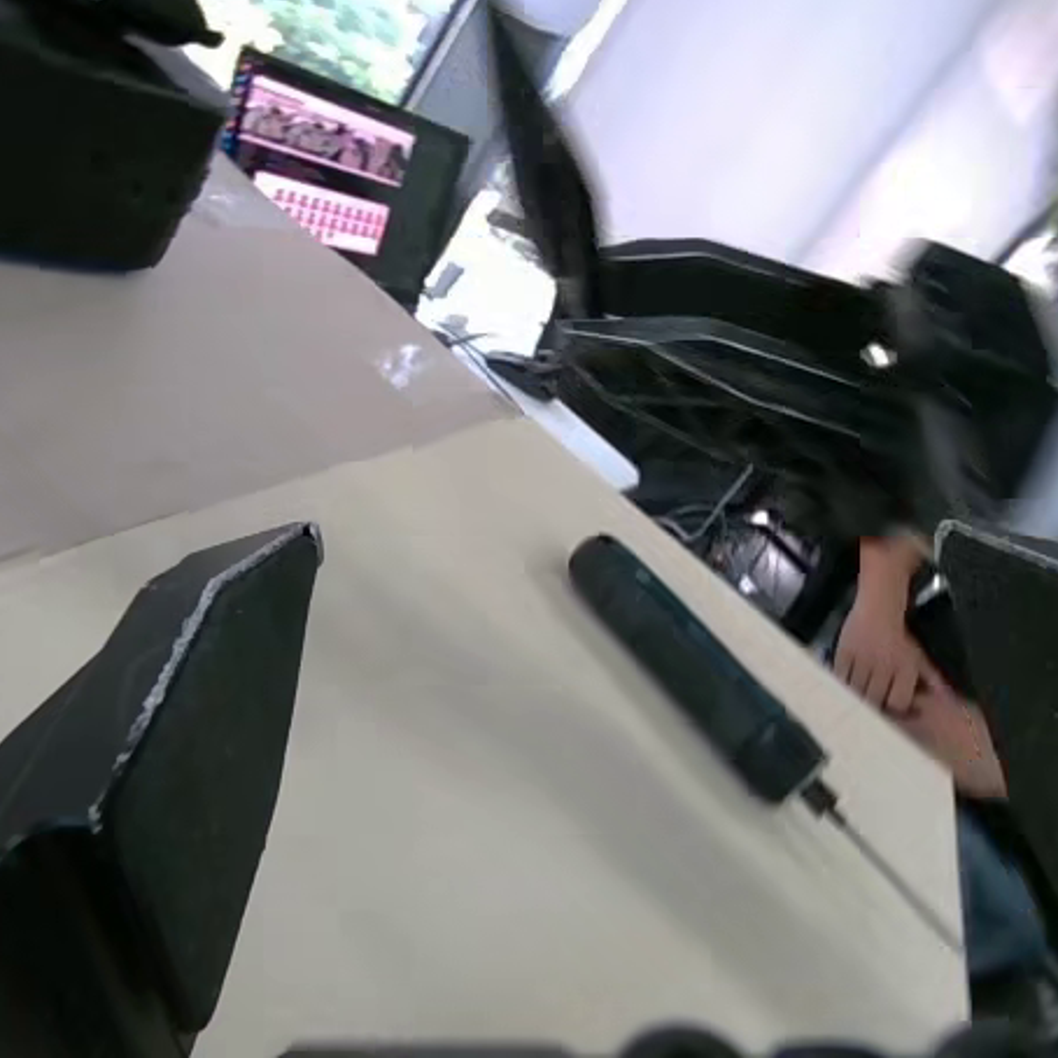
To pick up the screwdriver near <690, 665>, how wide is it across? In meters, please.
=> 0.036 m
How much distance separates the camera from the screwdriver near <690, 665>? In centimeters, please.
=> 45.3 cm
